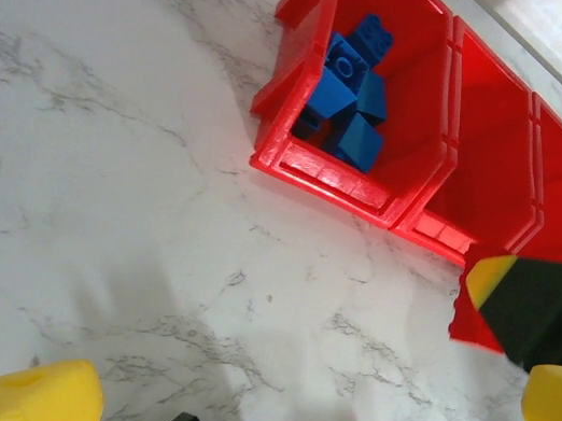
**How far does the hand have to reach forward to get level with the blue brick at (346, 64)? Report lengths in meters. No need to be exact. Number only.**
0.23

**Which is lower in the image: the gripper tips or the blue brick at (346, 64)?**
the gripper tips

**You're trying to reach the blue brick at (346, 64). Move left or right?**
right

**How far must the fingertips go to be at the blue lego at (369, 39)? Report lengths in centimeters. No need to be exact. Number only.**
31

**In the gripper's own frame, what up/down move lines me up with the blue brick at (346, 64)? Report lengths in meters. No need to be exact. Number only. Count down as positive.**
-0.05

